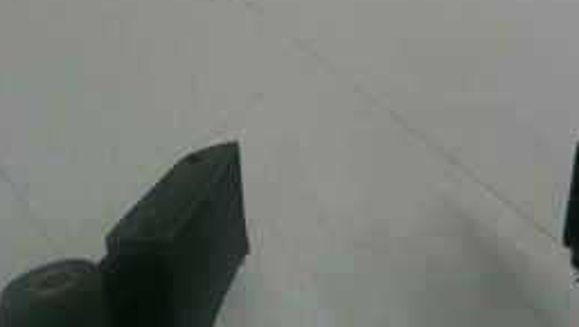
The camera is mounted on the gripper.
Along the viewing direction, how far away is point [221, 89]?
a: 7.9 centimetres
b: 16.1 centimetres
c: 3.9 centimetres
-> b
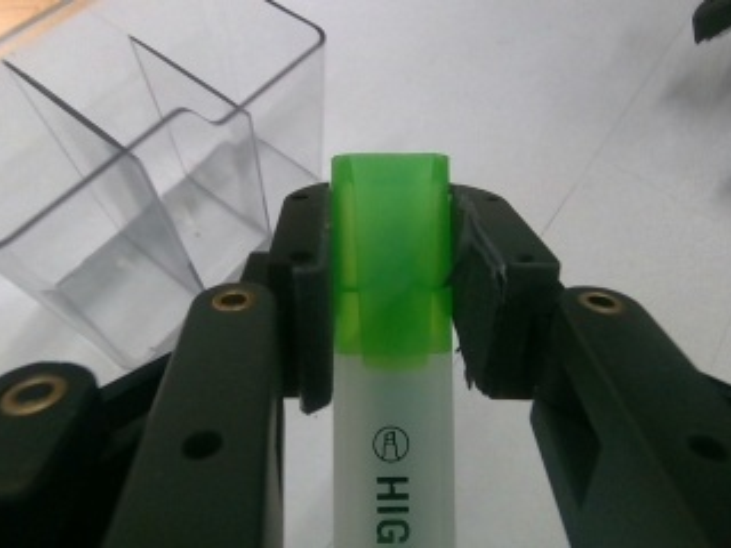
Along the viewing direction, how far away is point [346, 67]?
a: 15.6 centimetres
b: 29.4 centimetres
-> b
